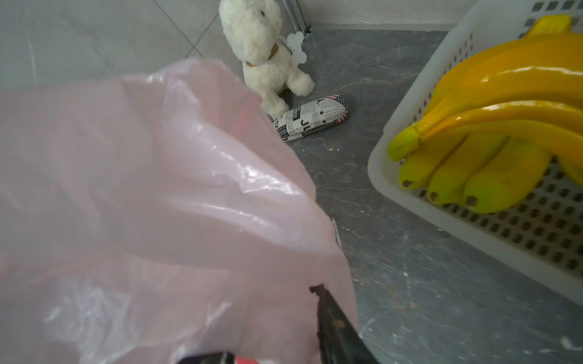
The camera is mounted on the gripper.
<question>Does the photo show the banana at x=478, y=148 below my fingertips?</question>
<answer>no</answer>
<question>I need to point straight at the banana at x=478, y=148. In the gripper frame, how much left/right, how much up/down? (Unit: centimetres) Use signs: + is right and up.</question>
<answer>(20.9, 2.1)</answer>
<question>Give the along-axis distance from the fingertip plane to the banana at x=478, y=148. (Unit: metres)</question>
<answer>0.148</answer>
